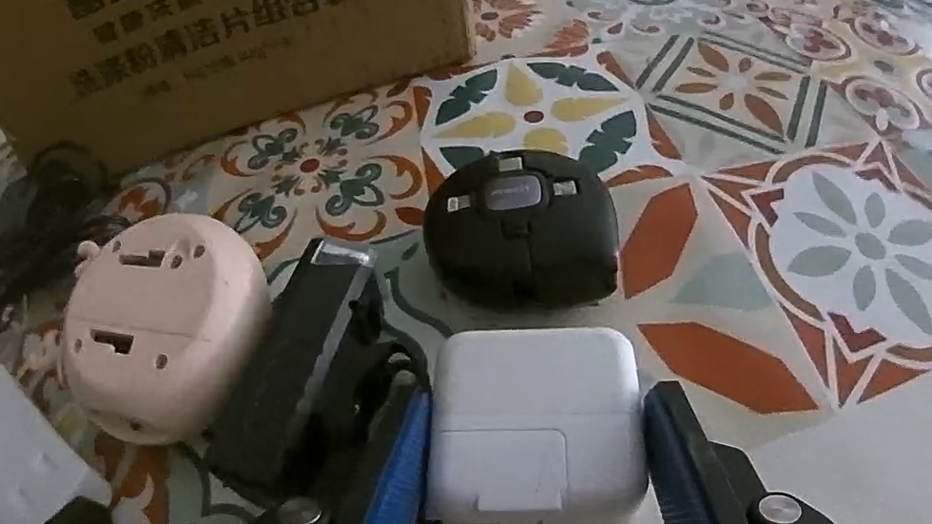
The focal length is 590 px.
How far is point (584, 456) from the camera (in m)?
0.11
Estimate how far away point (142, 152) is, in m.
0.23
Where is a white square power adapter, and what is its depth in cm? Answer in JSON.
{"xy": [534, 411], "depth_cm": 11.3}
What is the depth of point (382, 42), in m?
0.23
